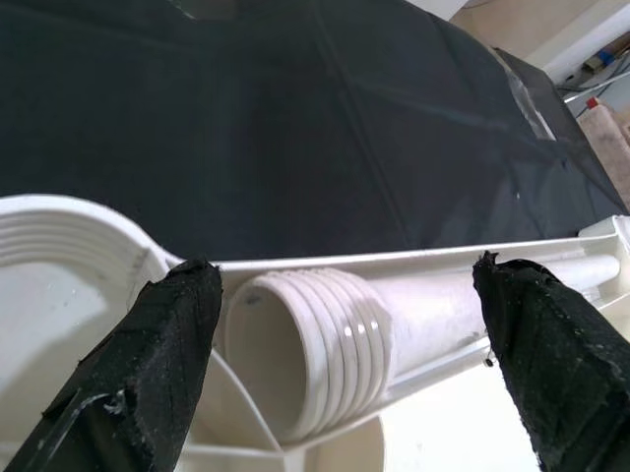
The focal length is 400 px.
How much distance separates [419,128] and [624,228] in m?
0.254

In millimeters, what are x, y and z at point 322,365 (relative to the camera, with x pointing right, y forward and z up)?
(2, 105, -35)

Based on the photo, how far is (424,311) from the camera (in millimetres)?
148

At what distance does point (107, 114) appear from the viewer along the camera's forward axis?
16.2cm

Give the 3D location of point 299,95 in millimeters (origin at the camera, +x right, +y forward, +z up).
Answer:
(-9, 242, 84)

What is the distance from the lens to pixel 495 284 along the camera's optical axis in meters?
0.095

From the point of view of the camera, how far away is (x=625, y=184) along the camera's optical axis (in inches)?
34.30

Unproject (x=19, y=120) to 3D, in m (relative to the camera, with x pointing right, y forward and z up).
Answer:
(-0.104, 0.139, 0.039)

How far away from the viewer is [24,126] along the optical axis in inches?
5.47

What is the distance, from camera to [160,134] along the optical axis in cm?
17.3

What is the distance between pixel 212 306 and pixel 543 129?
558 mm

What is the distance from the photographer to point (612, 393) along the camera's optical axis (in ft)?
0.197

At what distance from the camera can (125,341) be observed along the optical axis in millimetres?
68

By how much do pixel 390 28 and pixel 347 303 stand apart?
33.3 centimetres

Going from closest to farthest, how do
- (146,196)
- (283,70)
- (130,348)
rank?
1. (130,348)
2. (146,196)
3. (283,70)

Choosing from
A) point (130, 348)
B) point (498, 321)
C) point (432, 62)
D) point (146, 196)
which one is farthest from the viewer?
point (432, 62)

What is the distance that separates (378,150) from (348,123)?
2.7cm

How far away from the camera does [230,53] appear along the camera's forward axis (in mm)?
221

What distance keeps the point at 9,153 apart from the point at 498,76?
0.535m

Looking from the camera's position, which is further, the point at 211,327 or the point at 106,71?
the point at 106,71

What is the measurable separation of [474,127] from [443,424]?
0.961 ft

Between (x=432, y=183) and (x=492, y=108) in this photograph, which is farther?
(x=492, y=108)

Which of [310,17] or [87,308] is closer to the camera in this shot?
[87,308]
